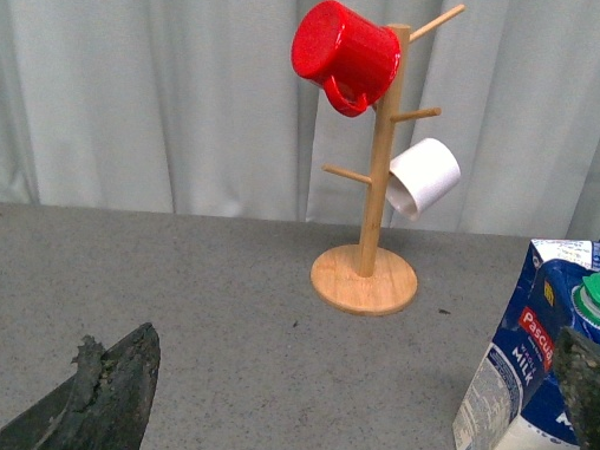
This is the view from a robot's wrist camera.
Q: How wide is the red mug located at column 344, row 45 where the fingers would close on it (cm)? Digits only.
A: 9.2
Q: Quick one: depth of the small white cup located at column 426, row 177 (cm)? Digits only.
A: 50.1
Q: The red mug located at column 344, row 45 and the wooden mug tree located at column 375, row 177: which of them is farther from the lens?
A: wooden mug tree
